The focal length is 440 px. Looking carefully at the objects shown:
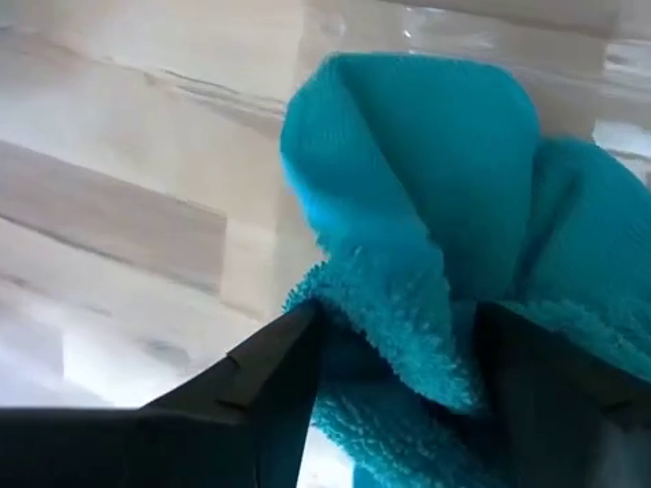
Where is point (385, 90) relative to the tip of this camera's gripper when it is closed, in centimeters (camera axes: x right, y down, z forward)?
(-0.3, -6.1, 0.9)

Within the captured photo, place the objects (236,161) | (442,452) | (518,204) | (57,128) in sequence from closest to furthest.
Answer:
1. (442,452)
2. (518,204)
3. (236,161)
4. (57,128)

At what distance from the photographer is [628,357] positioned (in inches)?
3.38

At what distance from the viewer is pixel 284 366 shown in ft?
0.240

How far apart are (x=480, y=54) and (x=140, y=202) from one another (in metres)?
0.160

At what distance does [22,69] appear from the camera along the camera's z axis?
0.725ft

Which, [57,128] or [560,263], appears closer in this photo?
[560,263]

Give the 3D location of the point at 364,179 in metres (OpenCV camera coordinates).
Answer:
(0.009, -0.015, 0.104)

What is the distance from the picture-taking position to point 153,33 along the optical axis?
0.183 meters

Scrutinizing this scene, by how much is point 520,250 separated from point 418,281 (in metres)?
0.036

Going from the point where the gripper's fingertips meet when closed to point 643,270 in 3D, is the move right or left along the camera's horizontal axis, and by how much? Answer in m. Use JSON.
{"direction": "right", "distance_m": 0.061}

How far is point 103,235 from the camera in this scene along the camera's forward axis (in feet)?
0.748

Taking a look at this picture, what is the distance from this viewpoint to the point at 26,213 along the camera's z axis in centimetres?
25.0

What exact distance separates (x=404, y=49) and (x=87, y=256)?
0.625 feet

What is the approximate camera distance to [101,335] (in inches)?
9.89

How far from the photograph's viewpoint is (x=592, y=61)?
121mm

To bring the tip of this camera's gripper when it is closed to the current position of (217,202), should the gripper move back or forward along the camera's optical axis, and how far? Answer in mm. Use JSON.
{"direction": "forward", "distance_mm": 84}

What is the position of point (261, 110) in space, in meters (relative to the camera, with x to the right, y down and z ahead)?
(-0.024, -0.051, 0.172)

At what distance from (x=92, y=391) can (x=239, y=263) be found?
146 millimetres

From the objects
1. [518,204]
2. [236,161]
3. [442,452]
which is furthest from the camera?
[236,161]

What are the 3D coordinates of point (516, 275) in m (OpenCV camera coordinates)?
(0.049, 0.008, 0.110)

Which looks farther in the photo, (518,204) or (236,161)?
(236,161)

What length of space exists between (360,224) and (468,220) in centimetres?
3.2

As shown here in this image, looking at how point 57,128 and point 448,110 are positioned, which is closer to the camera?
point 448,110

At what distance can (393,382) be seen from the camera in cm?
9.8

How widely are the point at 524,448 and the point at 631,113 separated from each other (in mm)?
101

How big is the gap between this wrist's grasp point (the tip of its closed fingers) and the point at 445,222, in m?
0.028
